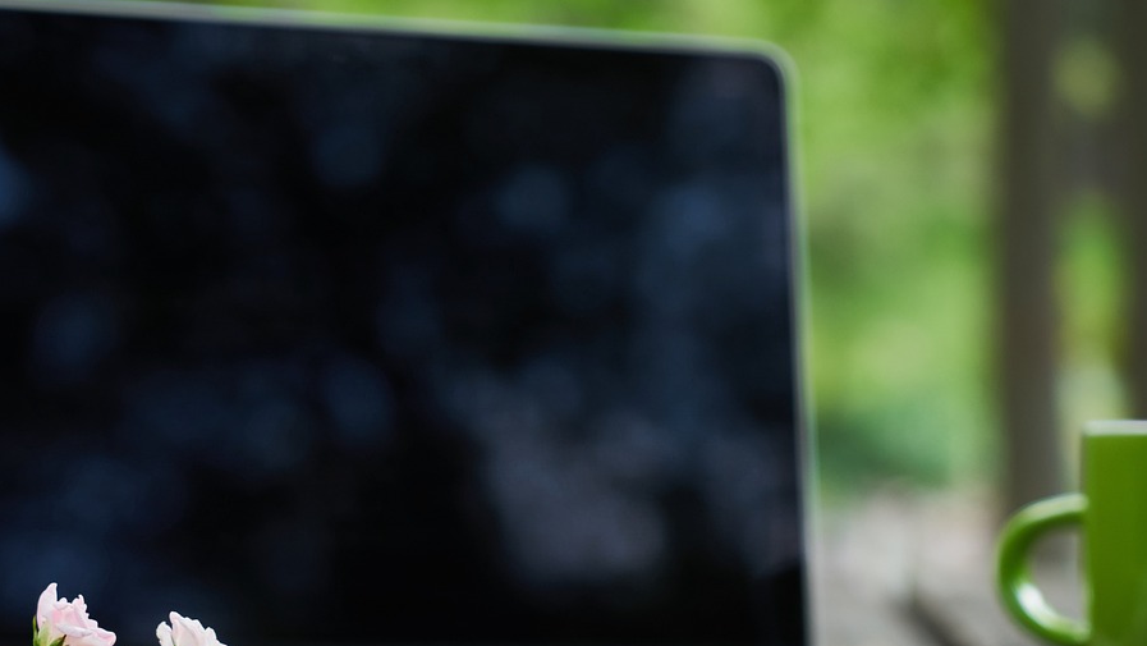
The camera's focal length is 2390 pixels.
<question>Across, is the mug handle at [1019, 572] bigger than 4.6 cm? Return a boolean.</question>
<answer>False</answer>
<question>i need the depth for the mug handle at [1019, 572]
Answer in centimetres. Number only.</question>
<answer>80.1</answer>
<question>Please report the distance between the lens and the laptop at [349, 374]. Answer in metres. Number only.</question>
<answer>0.793</answer>
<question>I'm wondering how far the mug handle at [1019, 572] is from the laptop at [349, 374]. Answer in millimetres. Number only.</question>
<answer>233</answer>
